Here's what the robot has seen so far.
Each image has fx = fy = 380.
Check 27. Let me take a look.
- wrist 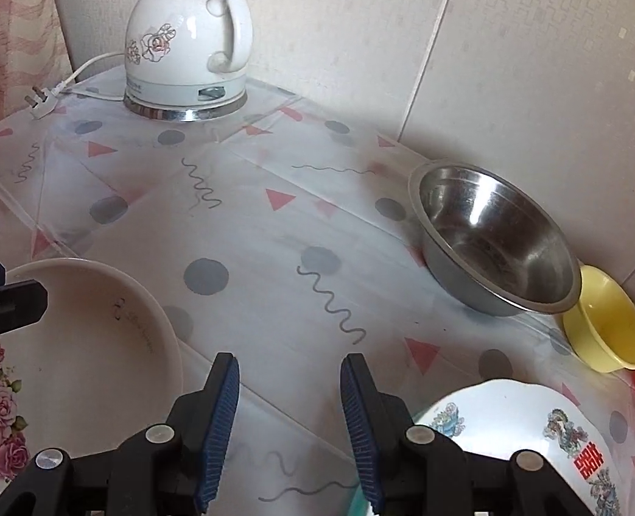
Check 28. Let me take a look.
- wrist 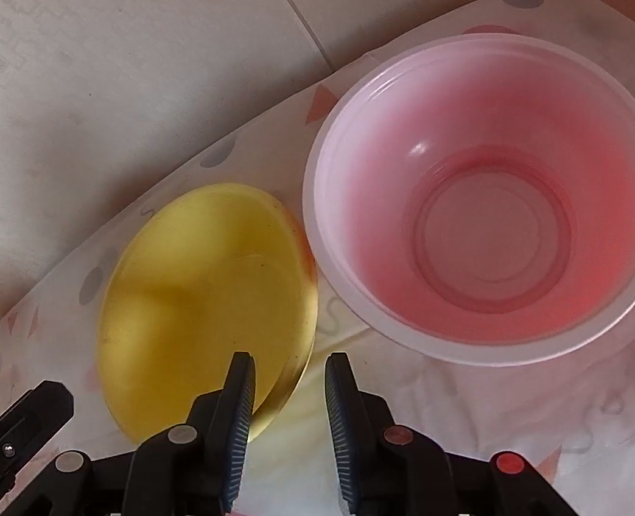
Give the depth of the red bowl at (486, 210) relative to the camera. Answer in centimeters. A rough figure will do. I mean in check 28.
approximately 14 cm
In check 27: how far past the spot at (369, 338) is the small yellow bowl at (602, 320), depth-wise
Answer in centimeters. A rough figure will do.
approximately 6 cm
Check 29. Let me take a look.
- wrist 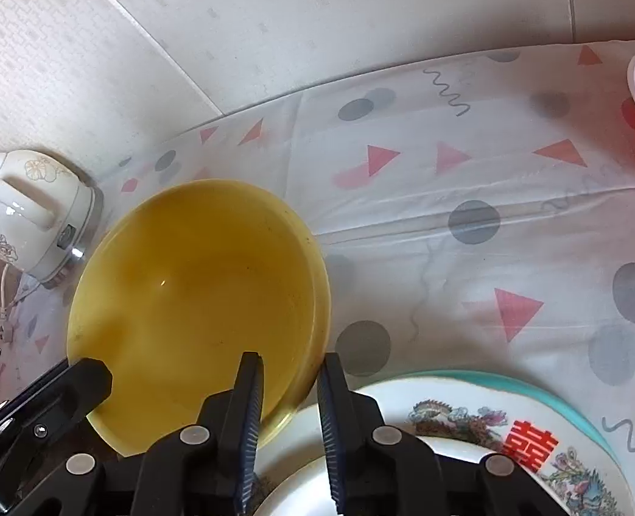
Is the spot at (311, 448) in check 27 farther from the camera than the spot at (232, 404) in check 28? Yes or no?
yes
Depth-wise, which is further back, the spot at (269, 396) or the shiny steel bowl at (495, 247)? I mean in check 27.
the shiny steel bowl at (495, 247)
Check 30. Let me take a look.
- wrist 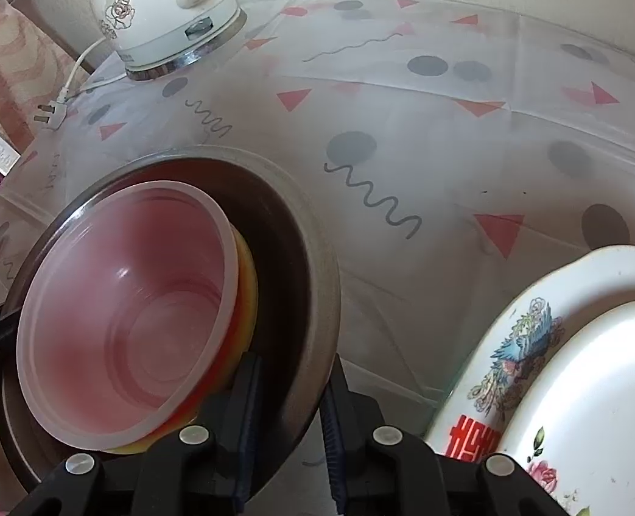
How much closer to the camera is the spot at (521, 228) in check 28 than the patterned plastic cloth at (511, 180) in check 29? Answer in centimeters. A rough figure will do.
7 cm
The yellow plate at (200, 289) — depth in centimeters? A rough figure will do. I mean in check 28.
approximately 17 cm
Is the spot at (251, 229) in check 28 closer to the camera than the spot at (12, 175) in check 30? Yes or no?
yes
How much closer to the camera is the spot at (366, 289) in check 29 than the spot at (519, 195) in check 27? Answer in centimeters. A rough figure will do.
11 cm
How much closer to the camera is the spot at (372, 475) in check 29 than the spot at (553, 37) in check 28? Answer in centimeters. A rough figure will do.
8 cm
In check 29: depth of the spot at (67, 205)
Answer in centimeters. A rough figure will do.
approximately 37 cm
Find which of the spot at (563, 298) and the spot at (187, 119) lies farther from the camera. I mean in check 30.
the spot at (187, 119)
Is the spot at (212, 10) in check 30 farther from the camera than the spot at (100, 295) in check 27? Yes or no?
yes
